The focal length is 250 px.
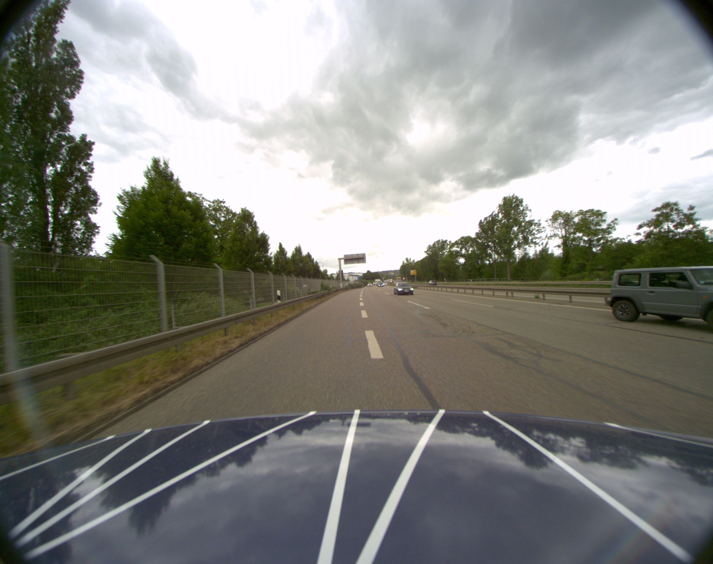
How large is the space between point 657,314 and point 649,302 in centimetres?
44

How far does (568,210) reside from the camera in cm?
4210

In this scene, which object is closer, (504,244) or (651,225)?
(651,225)

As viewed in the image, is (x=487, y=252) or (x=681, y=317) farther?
(x=487, y=252)

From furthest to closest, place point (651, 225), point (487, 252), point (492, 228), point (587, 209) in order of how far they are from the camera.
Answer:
point (487, 252)
point (492, 228)
point (587, 209)
point (651, 225)

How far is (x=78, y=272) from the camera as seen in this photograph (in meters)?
17.8

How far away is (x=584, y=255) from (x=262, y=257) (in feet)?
153

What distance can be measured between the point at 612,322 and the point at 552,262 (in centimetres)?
5607

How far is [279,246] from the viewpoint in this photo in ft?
83.7

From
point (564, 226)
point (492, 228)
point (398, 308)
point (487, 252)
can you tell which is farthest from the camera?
point (487, 252)

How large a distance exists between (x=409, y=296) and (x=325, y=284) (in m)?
11.7

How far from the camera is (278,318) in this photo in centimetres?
1146

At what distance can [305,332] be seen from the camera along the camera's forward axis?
29.0 feet

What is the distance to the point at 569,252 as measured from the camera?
42.2 m

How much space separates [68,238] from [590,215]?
5872 cm

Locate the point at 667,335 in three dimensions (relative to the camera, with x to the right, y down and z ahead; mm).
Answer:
(7888, 1293, 6375)

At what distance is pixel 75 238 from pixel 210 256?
62.8 feet

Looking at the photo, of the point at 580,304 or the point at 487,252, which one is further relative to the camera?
the point at 487,252

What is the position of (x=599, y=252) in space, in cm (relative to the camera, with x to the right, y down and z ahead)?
(3574, -469, 3709)

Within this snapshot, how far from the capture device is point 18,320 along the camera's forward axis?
12.5m

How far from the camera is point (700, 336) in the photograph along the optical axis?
624 cm

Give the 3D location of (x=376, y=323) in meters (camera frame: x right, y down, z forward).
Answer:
(0.71, 1.50, 9.57)

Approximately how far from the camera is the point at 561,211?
41992 mm
